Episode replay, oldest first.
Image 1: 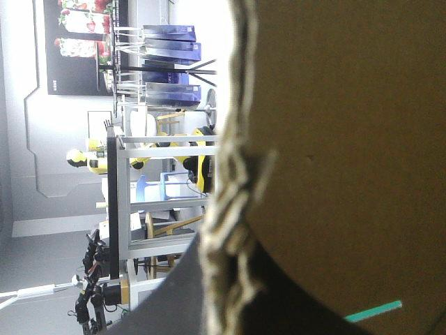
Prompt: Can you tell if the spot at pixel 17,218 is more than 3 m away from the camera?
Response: Yes.

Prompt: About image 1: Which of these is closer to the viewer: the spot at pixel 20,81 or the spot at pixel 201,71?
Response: The spot at pixel 201,71.

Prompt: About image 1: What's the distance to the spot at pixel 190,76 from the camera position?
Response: About 2.59 m.

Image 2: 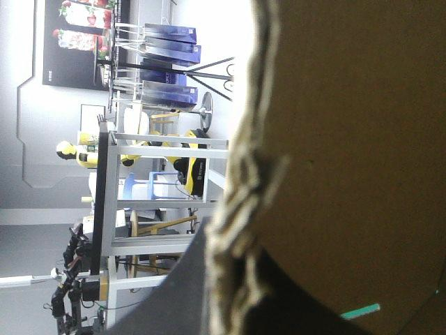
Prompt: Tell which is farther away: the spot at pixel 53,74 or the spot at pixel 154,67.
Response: The spot at pixel 53,74.

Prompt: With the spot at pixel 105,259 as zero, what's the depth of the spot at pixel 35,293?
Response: About 2.24 m.

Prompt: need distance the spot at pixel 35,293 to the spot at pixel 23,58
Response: About 3.29 m.

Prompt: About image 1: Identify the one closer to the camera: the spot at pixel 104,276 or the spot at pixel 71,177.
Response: The spot at pixel 104,276.

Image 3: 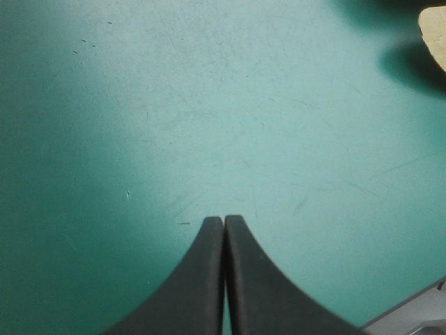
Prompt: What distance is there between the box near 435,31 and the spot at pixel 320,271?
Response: About 0.24 m.

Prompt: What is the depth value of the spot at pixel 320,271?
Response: About 0.28 m.

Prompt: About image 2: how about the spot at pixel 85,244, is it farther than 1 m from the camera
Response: Yes.

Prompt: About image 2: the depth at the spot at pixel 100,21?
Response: About 5.39 m.

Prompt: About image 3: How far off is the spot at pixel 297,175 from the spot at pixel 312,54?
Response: About 0.12 m.

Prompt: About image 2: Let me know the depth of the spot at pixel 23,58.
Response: About 5.14 m.

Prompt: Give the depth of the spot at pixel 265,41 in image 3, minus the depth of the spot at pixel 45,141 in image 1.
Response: -5.01 m.

